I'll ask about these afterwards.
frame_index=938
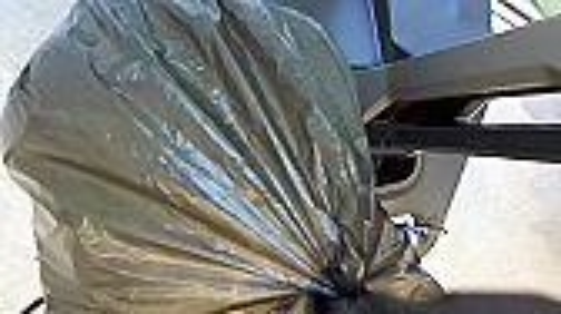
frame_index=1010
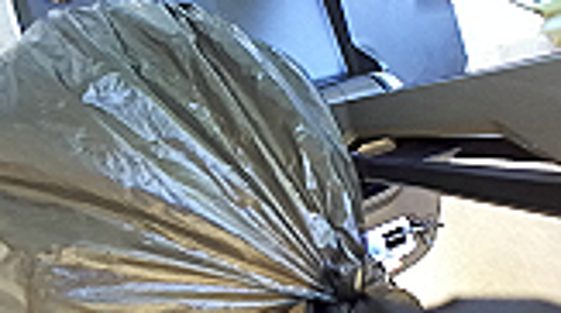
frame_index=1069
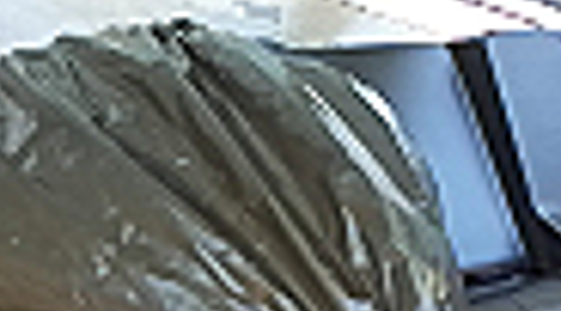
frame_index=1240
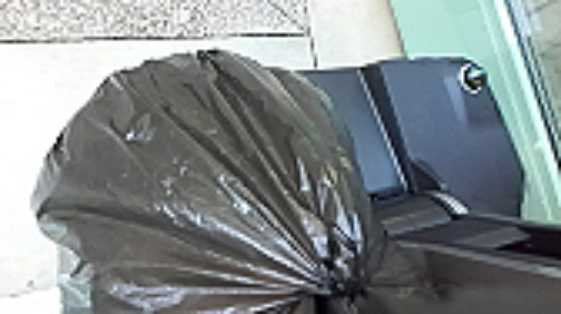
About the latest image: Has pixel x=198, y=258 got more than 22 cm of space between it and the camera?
No

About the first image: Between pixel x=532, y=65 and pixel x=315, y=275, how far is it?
About 15.9 cm, straight-line.

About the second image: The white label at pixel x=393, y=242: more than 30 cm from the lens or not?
Yes

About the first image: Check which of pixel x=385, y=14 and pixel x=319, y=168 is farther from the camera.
Pixel x=385, y=14 is the more distant one.

